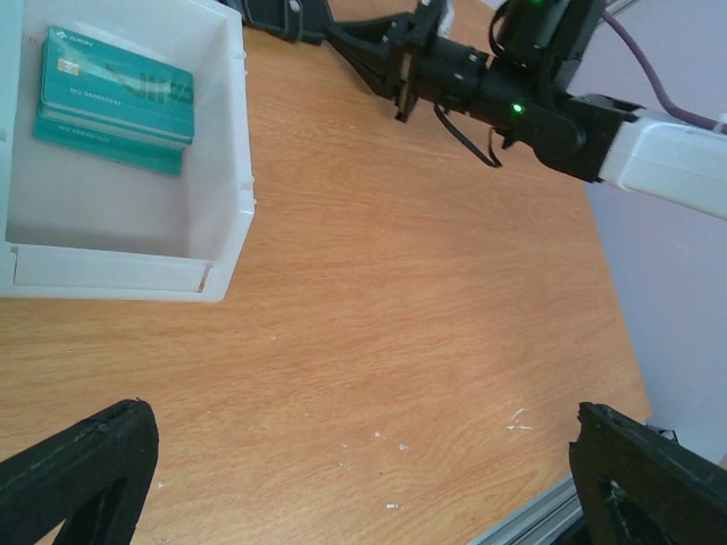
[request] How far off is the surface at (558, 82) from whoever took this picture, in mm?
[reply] 367 millimeters
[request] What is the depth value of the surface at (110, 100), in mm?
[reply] 275 millimeters
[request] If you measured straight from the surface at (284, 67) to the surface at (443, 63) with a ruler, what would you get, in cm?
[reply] 14.4 centimeters
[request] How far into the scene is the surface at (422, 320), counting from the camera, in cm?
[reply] 42.6 centimeters
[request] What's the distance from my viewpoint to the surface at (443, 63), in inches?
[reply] 15.4 inches
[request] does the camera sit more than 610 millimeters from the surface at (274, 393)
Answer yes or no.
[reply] No
